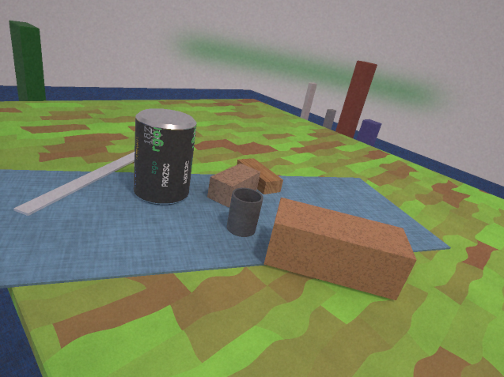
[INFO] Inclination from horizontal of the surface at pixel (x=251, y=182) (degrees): 90
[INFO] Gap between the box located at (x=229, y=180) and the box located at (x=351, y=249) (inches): 3.0
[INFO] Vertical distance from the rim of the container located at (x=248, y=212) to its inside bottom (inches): 1.7
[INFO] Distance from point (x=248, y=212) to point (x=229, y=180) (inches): 3.3
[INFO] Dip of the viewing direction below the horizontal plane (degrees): 26
